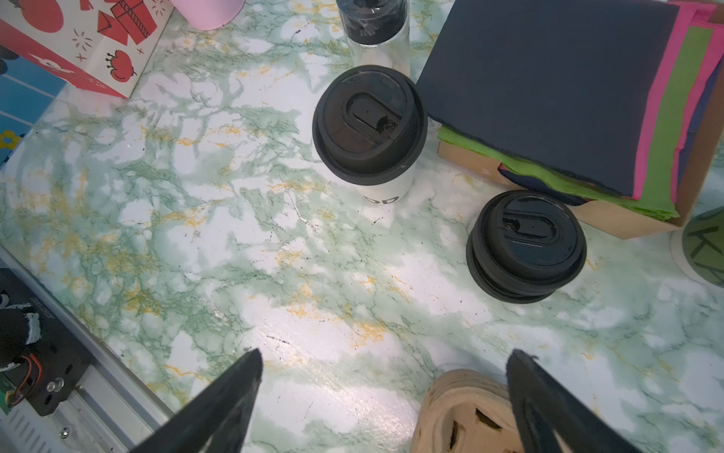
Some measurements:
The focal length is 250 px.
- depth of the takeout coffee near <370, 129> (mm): 176
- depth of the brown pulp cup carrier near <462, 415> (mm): 204
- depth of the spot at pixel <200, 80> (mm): 369
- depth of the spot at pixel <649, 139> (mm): 221
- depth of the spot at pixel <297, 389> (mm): 262
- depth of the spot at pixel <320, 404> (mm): 256
